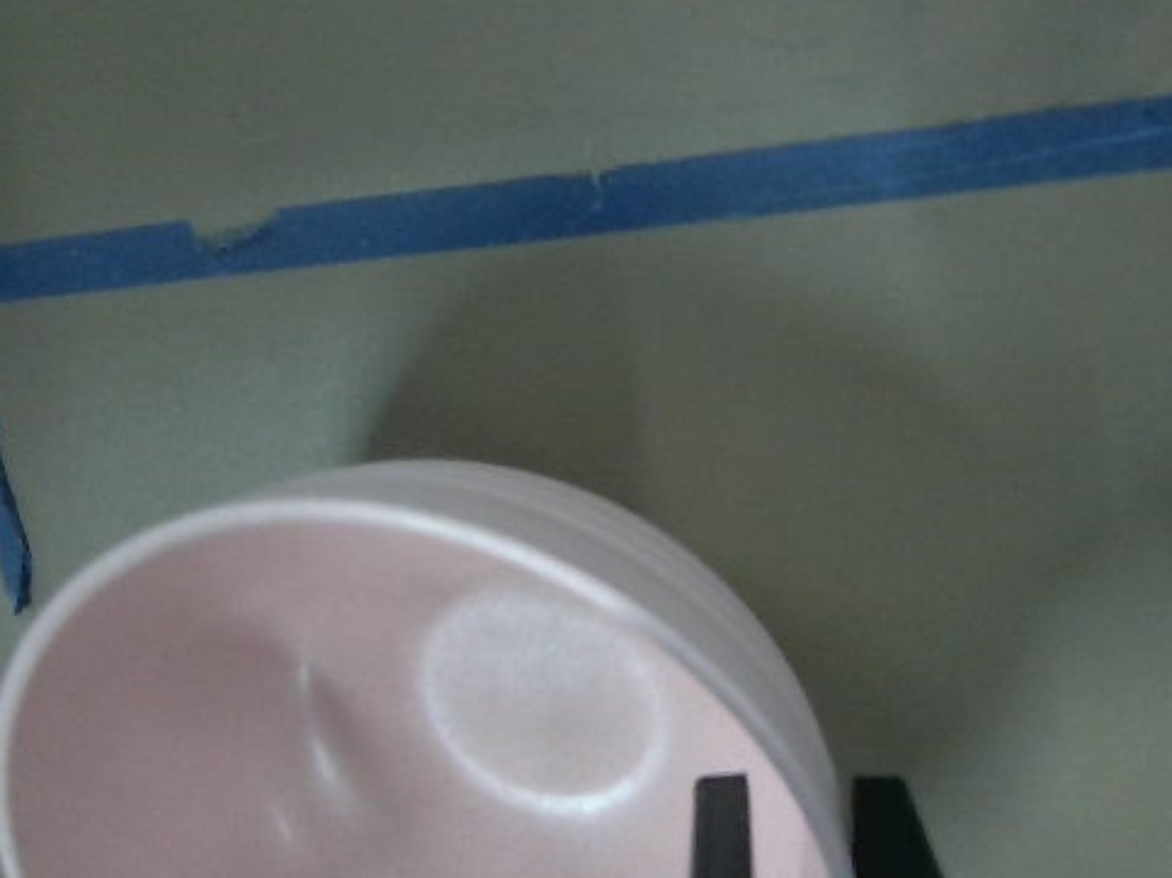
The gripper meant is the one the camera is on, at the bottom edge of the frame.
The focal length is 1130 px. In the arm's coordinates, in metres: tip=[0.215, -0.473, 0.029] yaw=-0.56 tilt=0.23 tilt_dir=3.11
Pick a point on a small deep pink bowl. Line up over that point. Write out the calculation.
Small deep pink bowl: at (362, 721)
Going straight down, the gripper lands at: (800, 850)
Gap right in the picture ≈ -0.077 m
Gap up in the picture ≈ 0.006 m
Picture right, in the arm's axes = (cos(yaw), sin(yaw)) = (cos(-0.56), sin(-0.56)) = (0.847, -0.531)
Picture up, in the arm's axes = (-sin(yaw), cos(yaw)) = (0.531, 0.847)
Move = gap right × picture right + gap up × picture up = -0.077 × (0.847, -0.531) + 0.006 × (0.531, 0.847) = (-0.062, 0.046) m
Goal = tip + move = (0.215, -0.473) + (-0.062, 0.046) = (0.153, -0.427) m
Length of the move = √((-0.062)² + 0.046²) = 0.077 m
Lined up already (within 0.02 m)? 0.077 ≥ 0.02, so no
